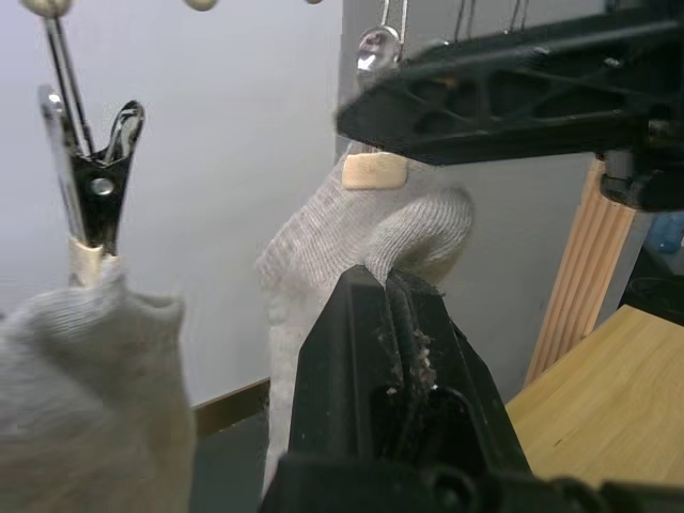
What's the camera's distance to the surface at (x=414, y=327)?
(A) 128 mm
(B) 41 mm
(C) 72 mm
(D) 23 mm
C
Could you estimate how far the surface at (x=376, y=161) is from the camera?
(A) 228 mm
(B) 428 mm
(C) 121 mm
C
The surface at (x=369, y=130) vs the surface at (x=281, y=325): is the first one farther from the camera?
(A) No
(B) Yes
A
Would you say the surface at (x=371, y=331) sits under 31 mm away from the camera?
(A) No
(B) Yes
A
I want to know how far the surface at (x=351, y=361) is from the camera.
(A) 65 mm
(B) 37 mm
A
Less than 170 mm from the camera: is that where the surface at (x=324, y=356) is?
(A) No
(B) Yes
B
